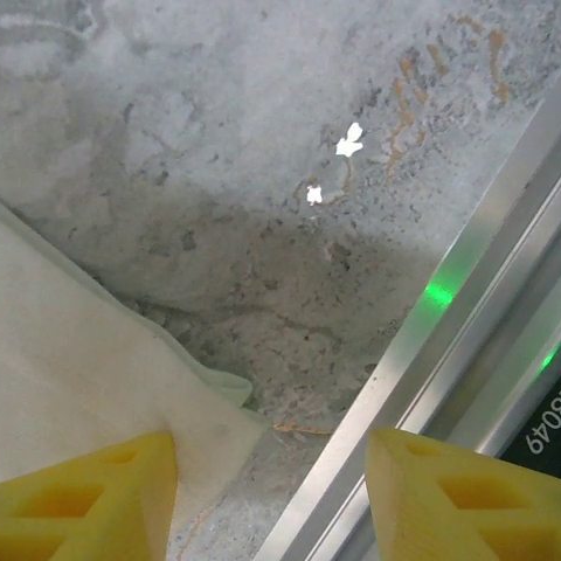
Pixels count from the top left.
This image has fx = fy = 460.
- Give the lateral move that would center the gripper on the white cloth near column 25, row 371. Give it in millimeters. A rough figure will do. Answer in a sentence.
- I need to move sideways to line up with the white cloth, and the move is 48 millimeters to the left.
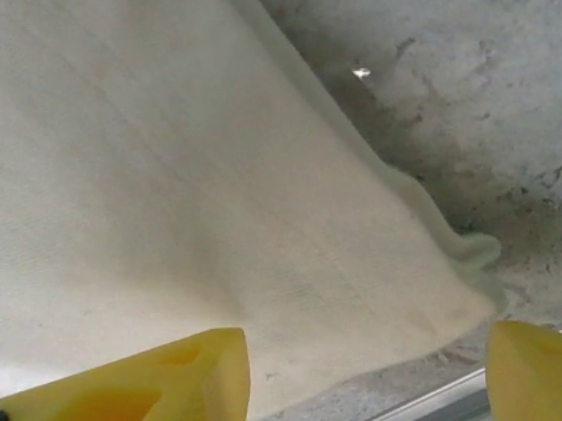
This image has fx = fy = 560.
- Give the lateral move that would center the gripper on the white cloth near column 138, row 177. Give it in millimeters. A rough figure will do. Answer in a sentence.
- I need to move sideways to line up with the white cloth, and the move is 35 millimeters to the left.
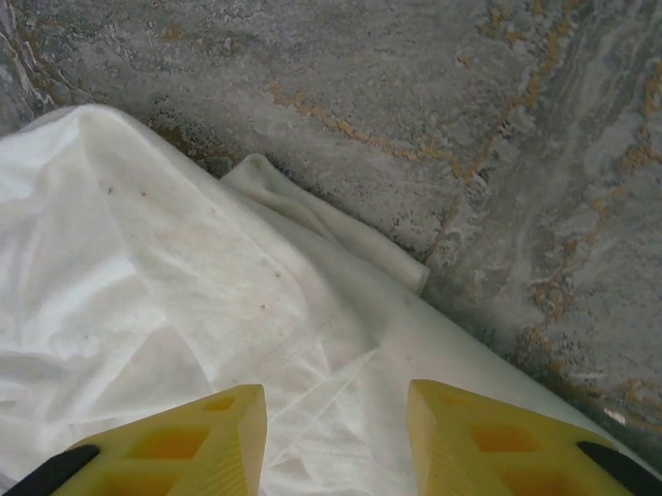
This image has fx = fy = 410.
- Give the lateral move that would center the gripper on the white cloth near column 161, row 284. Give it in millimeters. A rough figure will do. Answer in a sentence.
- I need to move sideways to line up with the white cloth, and the move is 65 millimeters to the left.
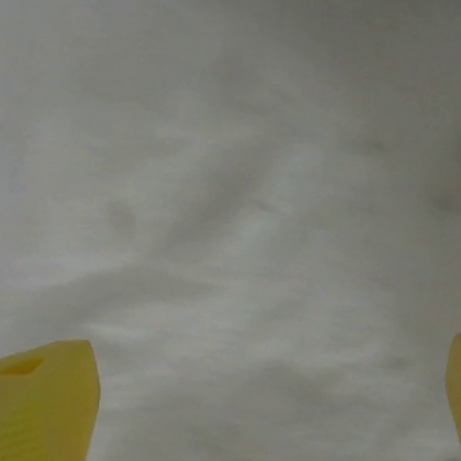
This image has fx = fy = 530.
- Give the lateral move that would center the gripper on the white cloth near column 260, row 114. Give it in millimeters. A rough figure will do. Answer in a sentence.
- I need to move sideways to line up with the white cloth, and the move is 2 millimeters to the left.
